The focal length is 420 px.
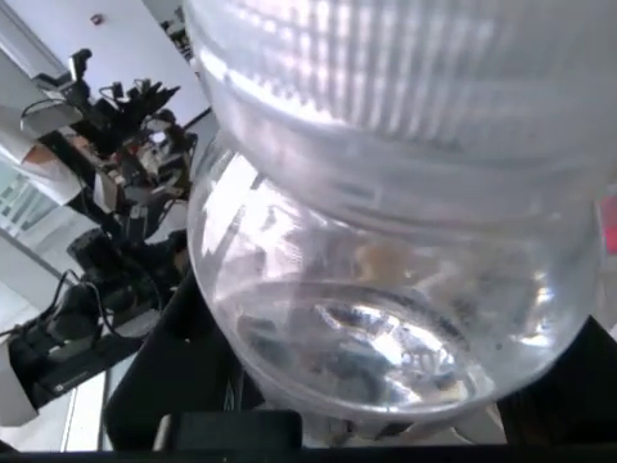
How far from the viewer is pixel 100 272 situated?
26.00 inches

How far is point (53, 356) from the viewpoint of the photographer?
69.1 centimetres

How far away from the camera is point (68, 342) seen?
682 millimetres

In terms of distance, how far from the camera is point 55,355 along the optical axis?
2.268 ft

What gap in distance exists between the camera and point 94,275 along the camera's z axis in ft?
2.148

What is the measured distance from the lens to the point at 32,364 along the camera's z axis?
0.687 metres

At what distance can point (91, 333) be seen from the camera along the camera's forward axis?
0.679 metres

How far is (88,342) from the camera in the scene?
0.689 meters

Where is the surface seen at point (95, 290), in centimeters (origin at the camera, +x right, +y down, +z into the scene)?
(-33.1, 9.1, 66.1)

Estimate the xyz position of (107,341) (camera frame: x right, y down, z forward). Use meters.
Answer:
(-0.329, 0.180, 0.693)

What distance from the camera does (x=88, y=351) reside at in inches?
27.35
